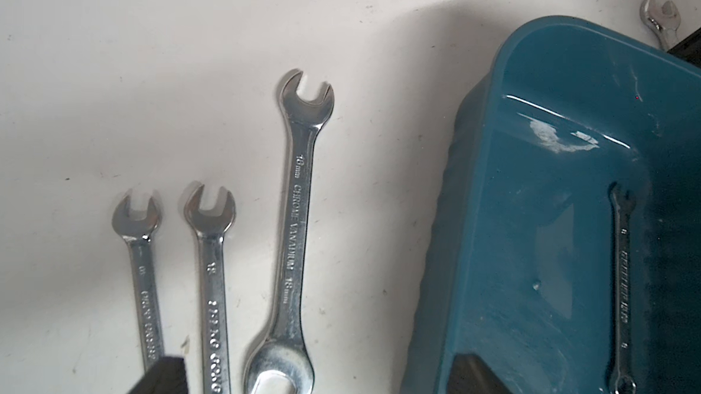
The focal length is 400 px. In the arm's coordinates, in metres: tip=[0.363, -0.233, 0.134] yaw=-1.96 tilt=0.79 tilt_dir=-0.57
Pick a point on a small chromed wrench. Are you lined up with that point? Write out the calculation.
Small chromed wrench: pixel (281, 358)
Where the gripper would land if lowered straight down: (279, 322)
Gap right in the image ≈ 0.001 m
Gap up in the image ≈ -0.017 m
Image right, in the arm's axes = (cos(yaw), sin(yaw)) = (cos(-1.96), sin(-1.96)) = (-0.379, -0.925)
Image up, in the arm's axes = (-sin(yaw), cos(yaw)) = (0.925, -0.379)
Move = gap right · image right + gap up · image up = 0.001 · (-0.379, -0.925) + (-0.017) · (0.925, -0.379) = (-0.016, 0.006) m
Goal = tip + move = (0.363, -0.233) + (-0.016, 0.006) = (0.347, -0.227) m
Length of the move = √((-0.016)² + 0.006²) = 0.017 m
Lined up (within 0.02 m)? 0.017 < 0.02, so yes
